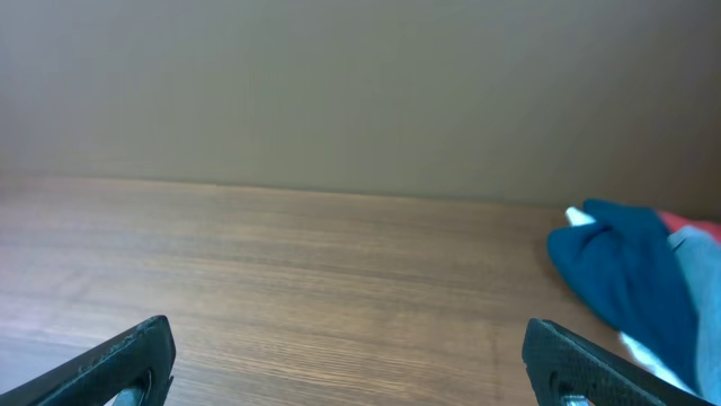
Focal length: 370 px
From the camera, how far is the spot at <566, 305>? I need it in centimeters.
The camera is 38.4 cm from the spot at <566, 305>.
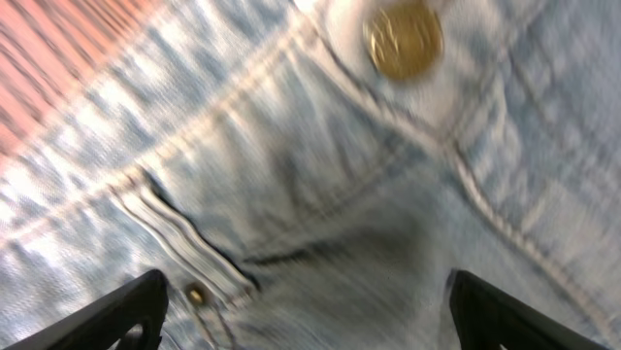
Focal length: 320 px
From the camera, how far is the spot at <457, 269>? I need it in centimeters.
The camera is 11.2 cm from the spot at <457, 269>.
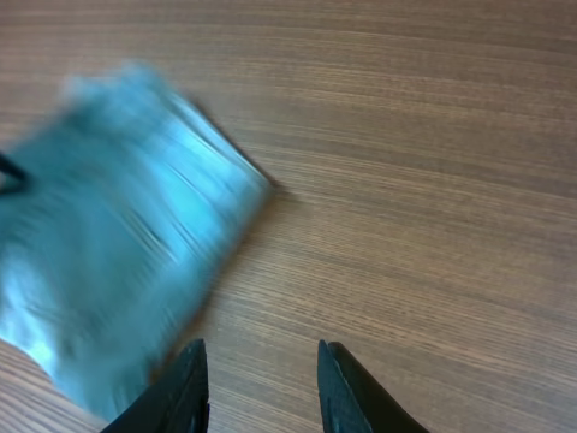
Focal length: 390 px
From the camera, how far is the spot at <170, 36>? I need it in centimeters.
The camera is 44.6 cm from the spot at <170, 36>.
